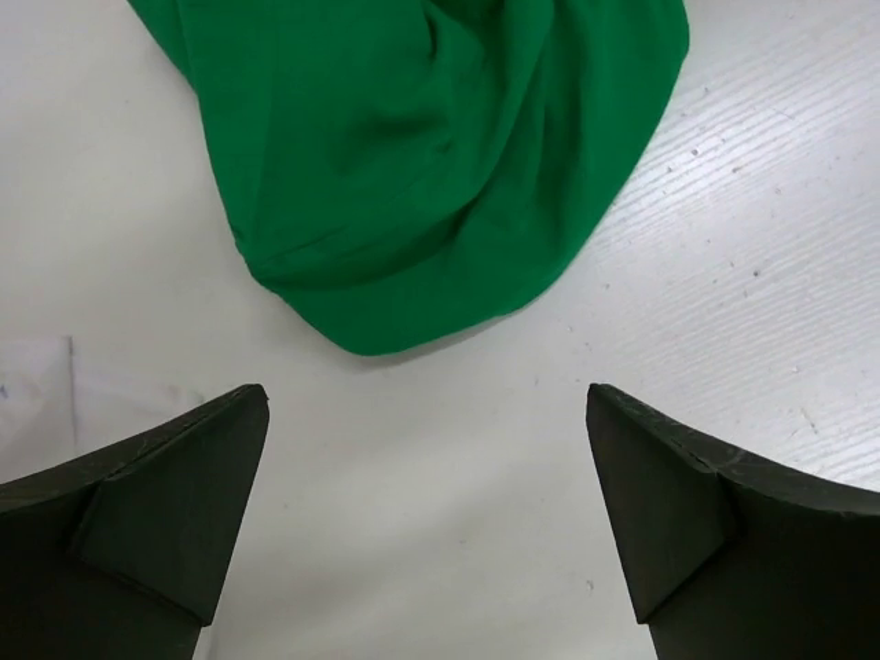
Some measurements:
Left/right offset of the cloth at pixel <420, 157> with respect to the end effector, in cm?

0.4 centimetres to the left or so.

How far forward must the end effector still travel before its fingertips draw level with the cloth at pixel <420, 157>, in cm?

The cloth at pixel <420, 157>: 12.7 centimetres.

